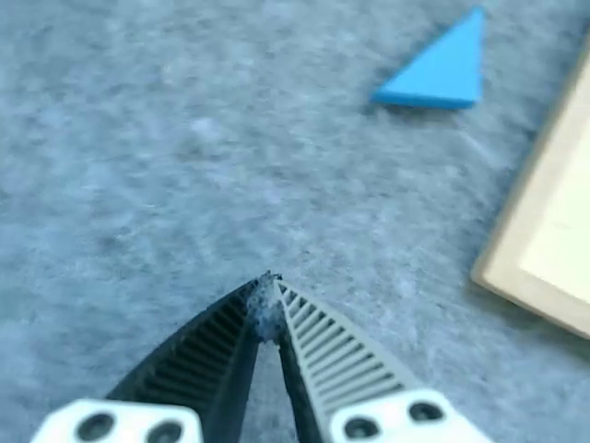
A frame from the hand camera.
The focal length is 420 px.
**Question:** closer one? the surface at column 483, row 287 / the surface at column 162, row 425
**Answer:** The surface at column 162, row 425.

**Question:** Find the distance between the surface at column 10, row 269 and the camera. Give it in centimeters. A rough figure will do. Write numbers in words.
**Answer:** Thirteen centimetres.

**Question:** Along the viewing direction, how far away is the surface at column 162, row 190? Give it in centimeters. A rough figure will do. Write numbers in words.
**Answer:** Thirteen centimetres.

